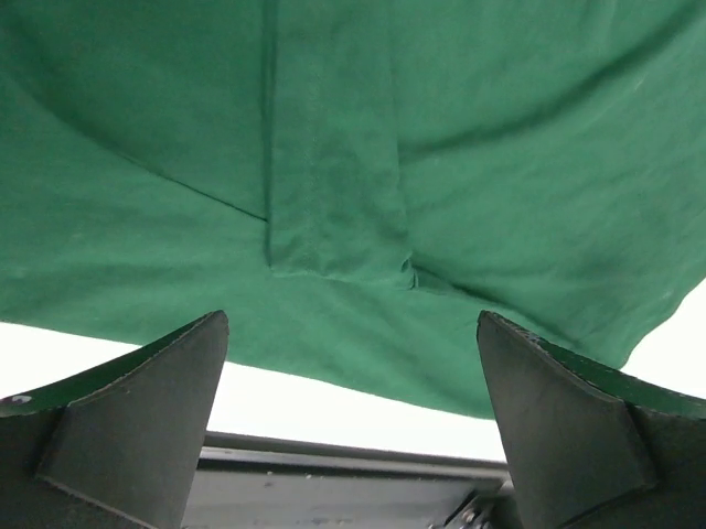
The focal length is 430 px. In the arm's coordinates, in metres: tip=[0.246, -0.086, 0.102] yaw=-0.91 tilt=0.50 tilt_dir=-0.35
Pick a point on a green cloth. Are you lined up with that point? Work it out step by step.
Green cloth: pixel (351, 175)
Where the gripper would land: (271, 218)
Gap right in the picture ≈ 0.041 m
Gap up in the picture ≈ 0.016 m
Picture right, in the arm's axes = (cos(yaw), sin(yaw)) = (cos(-0.91), sin(-0.91)) = (0.614, -0.790)
Picture up, in the arm's axes = (-sin(yaw), cos(yaw)) = (0.790, 0.614)
Move = gap right × picture right + gap up × picture up = 0.041 × (0.614, -0.790) + 0.016 × (0.790, 0.614) = (0.038, -0.023) m
Goal = tip + move = (0.246, -0.086) + (0.038, -0.023) = (0.284, -0.109) m
Length of the move = √(0.038² + (-0.023)²) = 0.044 m
Lined up (within 0.02 m)? 0.044 ≥ 0.02, so no
